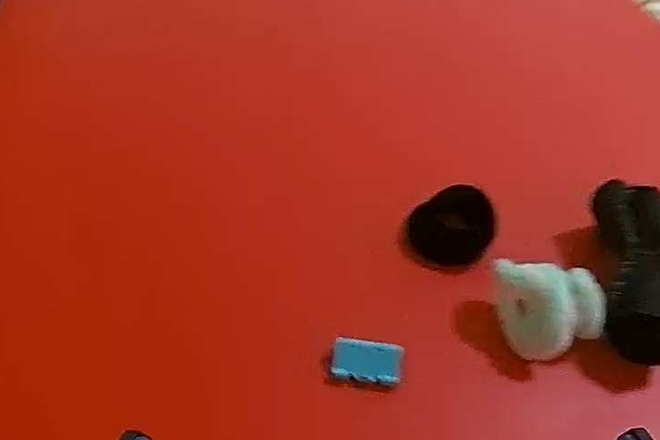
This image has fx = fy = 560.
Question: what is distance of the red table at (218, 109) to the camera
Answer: Approximately 29.5 cm

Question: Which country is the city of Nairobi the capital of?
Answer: Nairobi is the capital of Kenya.

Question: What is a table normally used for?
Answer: A table is normally used for holding things up on a flat surface, such as when eating or working.

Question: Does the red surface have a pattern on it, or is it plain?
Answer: The red surface is plain, with no printed pattern.

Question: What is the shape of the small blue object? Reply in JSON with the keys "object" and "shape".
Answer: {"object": "small blue object", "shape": "roughly rectangular"}

